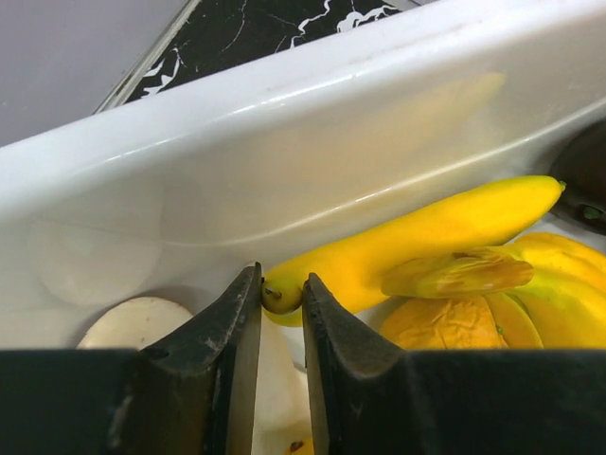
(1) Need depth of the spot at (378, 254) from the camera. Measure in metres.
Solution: 0.17 metres from the camera.
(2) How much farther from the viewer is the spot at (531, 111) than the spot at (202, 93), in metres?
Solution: Depth difference is 0.08 metres.
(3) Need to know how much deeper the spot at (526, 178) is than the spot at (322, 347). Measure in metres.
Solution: Approximately 0.11 metres.
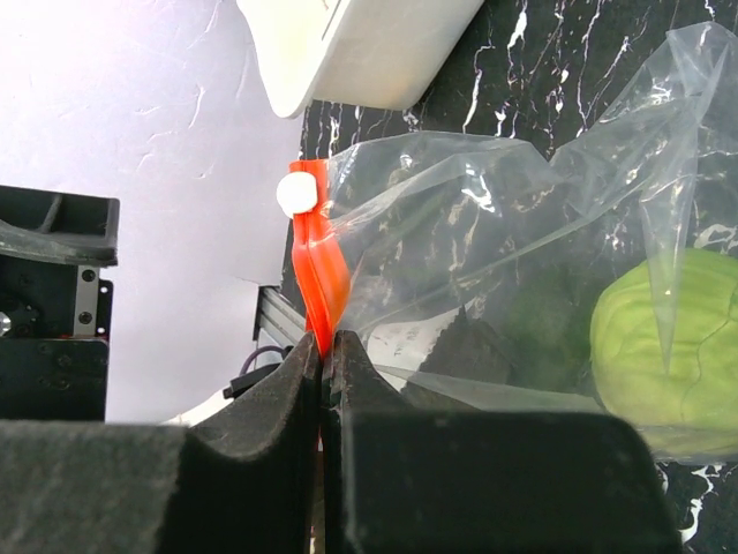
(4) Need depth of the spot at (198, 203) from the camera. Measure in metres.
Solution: 0.73 metres from the camera.
